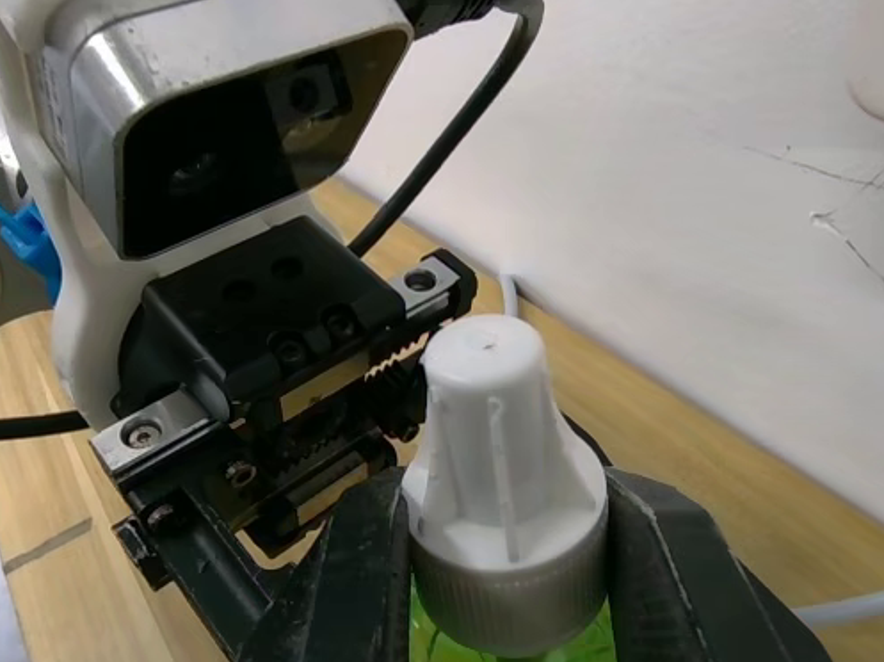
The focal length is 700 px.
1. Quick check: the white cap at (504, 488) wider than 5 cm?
No.
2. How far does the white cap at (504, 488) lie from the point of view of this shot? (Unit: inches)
3.2
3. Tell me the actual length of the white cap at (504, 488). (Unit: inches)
1.7
